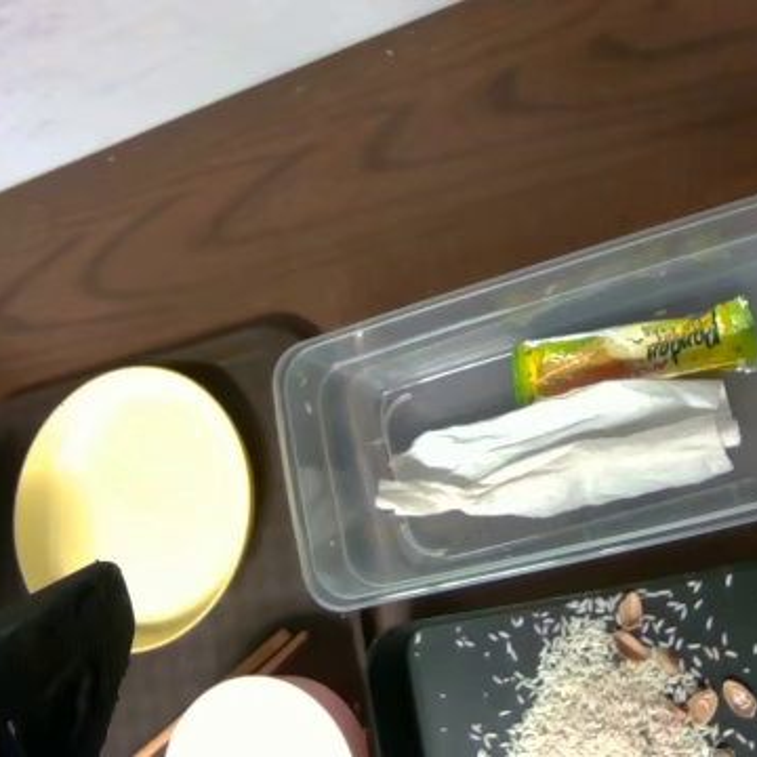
Measured at the fingertips, my distance to the yellow plate at <135, 495> is 0.44 meters.
The forward distance from the fingertips along the gripper's axis to the chopstick at <276, 650> is 0.24 meters.
The straight-line distance between the gripper tips and the yellow-green snack wrapper at <705, 343> is 0.30 meters.
The horizontal and vertical correction to target the chopstick at <276, 650> is 0.11 meters to the left and 0.26 meters down.
